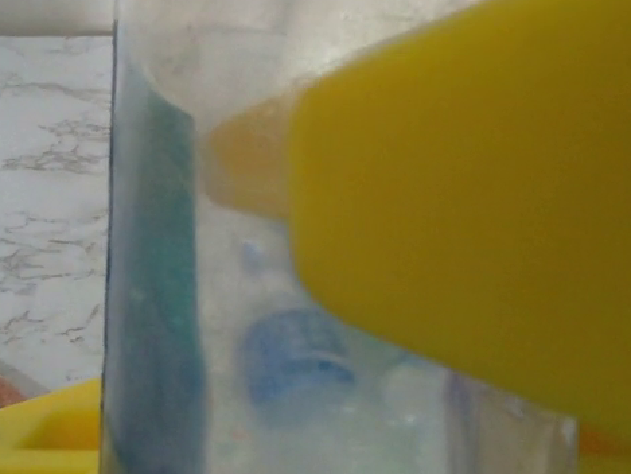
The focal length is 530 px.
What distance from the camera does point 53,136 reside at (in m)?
0.42

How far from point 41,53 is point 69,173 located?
0.16 m

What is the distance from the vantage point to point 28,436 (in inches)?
2.60

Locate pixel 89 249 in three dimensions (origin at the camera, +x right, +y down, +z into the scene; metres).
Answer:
(-0.155, 0.009, 0.361)

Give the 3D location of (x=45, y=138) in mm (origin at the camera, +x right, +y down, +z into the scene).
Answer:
(-213, -78, 412)

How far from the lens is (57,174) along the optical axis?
39.2cm

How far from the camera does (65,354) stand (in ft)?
1.01

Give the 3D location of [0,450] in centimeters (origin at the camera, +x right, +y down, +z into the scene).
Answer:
(-3.7, 2.5, 6.3)

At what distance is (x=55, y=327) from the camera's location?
316mm

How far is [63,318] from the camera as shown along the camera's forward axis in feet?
1.06

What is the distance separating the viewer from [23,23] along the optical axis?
488mm

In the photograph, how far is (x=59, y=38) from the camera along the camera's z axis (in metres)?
0.50

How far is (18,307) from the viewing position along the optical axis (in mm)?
316
